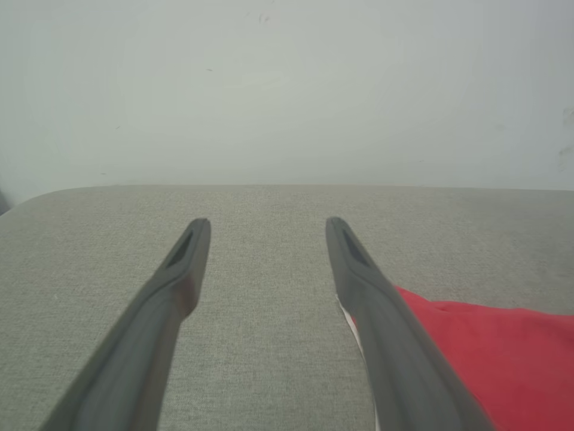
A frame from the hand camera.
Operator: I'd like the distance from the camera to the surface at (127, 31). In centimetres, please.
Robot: about 53.0 centimeters
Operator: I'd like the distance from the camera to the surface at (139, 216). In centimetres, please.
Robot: about 39.0 centimeters
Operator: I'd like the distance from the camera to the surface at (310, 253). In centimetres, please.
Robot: about 33.0 centimeters
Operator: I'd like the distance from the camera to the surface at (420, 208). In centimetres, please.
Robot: about 43.1 centimeters
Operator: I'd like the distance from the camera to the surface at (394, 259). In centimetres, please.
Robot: about 32.6 centimeters
